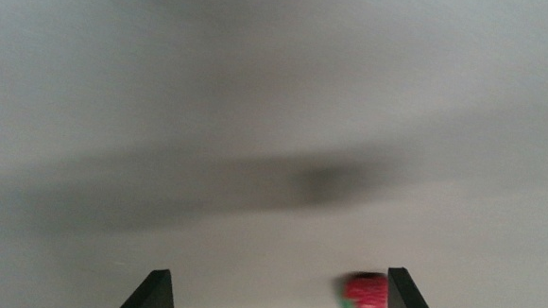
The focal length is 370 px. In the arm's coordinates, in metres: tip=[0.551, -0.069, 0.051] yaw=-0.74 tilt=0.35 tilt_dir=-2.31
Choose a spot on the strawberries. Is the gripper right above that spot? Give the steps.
Strawberries: at (368, 299)
Spot straight below the gripper: (285, 196)
Gap right in the picture ~ 0.051 m
Gap up in the picture ~ -0.068 m
Picture right, in the arm's axes = (cos(yaw), sin(yaw)) = (cos(-0.74), sin(-0.74)) = (0.738, -0.674)
Picture up, in the arm's axes = (-sin(yaw), cos(yaw)) = (0.674, 0.738)
Move = gap right * picture right + gap up * picture up = 0.051 * (0.738, -0.674) + (-0.068) * (0.674, 0.738) = (-0.008, -0.085) m
Target = tip + move = (0.551, -0.069) + (-0.008, -0.085) = (0.543, -0.154) m
Length of the move = sqrt((-0.008)**2 + (-0.085)**2) = 0.085 m
Lined up (within 0.02 m)? 0.085 >= 0.02, so no
